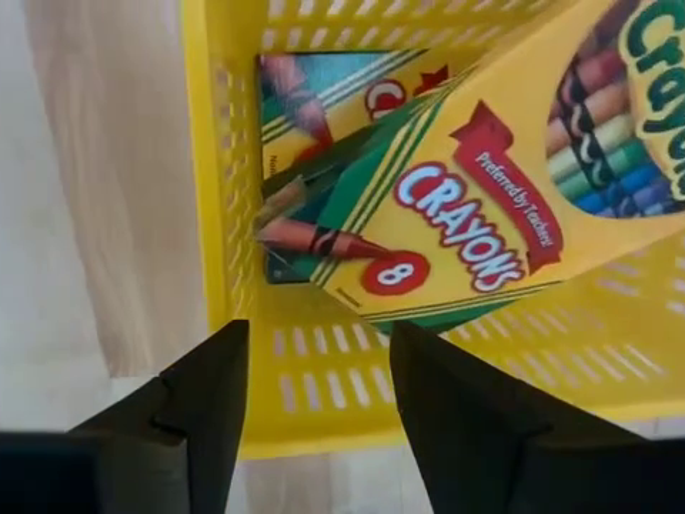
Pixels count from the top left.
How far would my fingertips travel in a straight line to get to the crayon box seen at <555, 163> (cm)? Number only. 6.5
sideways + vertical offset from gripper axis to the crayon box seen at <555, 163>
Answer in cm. 5.1 right, 4.0 up
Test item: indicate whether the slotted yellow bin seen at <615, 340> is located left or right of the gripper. right
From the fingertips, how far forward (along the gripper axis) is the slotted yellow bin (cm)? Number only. 3.6
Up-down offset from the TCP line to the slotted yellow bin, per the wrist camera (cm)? 2.2 down
